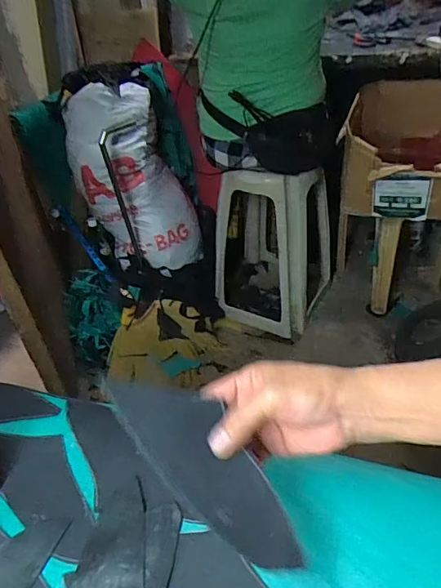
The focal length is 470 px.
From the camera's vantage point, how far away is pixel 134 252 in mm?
1738

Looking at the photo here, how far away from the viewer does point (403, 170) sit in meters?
1.100

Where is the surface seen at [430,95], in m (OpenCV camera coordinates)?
(0.601, -0.569, 1.344)

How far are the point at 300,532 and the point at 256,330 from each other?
1223 millimetres

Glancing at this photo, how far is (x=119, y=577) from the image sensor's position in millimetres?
379

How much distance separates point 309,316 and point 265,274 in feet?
1.088

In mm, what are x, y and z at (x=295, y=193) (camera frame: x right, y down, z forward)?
(219, -296, 1378)

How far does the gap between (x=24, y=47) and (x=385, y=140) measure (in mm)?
1325

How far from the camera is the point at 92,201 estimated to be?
1753 millimetres

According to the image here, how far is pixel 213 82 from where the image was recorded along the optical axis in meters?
1.227

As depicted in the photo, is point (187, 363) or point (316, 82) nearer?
point (316, 82)

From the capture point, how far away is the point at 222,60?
3.878 feet

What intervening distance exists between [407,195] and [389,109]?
0.355m

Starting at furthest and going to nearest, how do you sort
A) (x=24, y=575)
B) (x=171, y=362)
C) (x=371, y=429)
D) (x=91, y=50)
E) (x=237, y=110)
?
(x=91, y=50), (x=171, y=362), (x=237, y=110), (x=24, y=575), (x=371, y=429)

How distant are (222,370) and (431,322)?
0.706 meters

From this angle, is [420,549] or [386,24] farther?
[386,24]

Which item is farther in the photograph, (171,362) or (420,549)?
(171,362)

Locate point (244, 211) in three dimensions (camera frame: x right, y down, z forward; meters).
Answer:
(0.097, -0.335, 1.898)

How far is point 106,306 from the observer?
1640 millimetres

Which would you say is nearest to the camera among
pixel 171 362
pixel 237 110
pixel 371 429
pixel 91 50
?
pixel 371 429

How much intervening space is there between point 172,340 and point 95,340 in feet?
0.869

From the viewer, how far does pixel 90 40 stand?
2.036 meters

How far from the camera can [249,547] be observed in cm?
30.8
